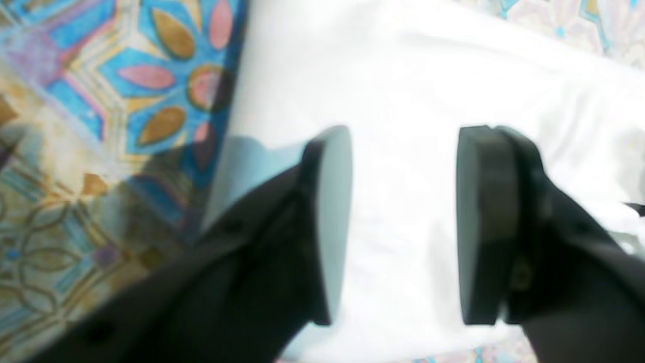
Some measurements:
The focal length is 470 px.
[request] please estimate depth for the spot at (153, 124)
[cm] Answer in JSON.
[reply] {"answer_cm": 18.2}
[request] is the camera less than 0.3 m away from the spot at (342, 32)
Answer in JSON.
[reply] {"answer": true}
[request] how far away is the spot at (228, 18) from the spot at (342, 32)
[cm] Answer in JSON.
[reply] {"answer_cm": 4.4}
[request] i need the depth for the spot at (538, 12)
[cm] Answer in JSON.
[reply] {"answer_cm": 24.1}
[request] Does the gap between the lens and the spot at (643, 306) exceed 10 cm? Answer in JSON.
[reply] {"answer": false}
